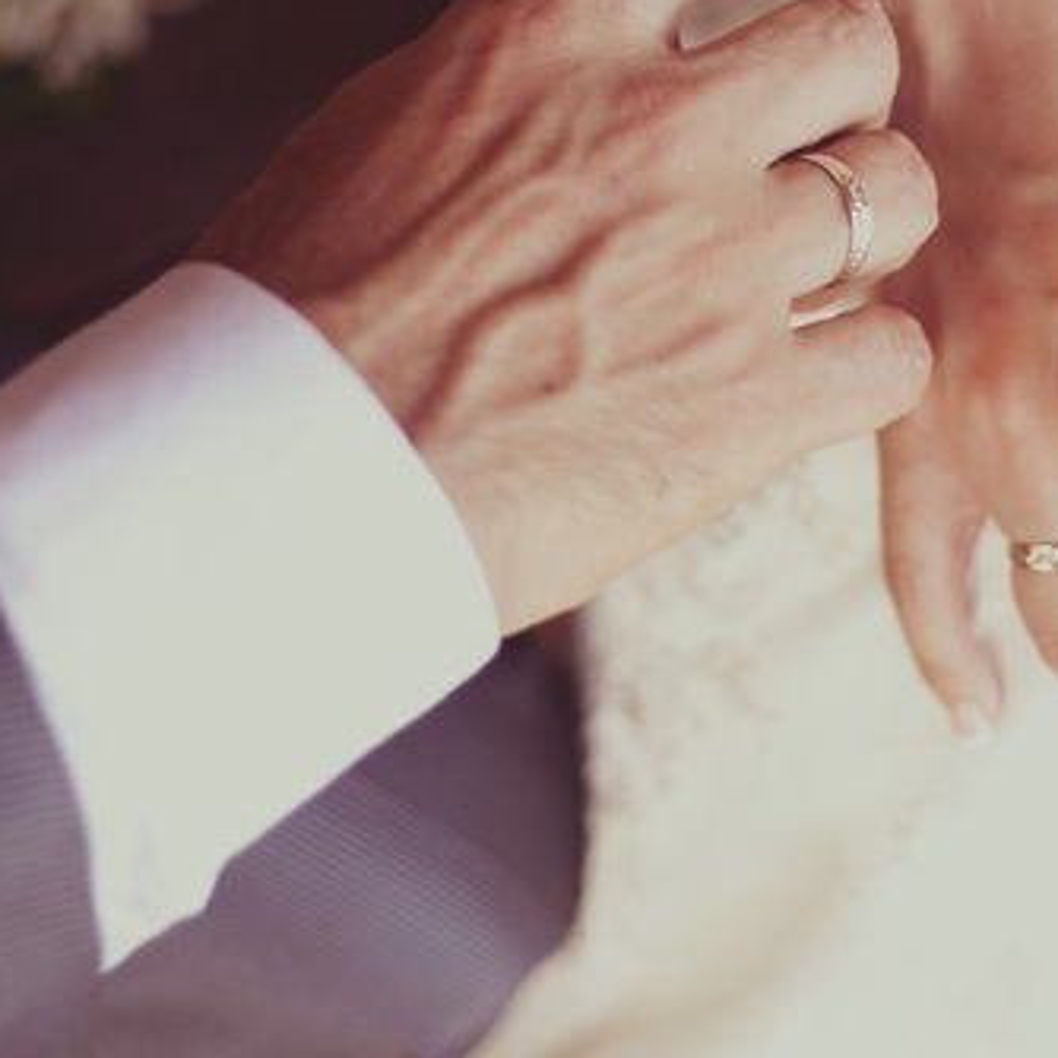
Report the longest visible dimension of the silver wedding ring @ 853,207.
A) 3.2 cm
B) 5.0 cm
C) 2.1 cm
C
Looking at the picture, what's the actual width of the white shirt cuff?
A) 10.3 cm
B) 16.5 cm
A
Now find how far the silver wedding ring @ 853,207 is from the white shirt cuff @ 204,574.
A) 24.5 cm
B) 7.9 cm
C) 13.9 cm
C
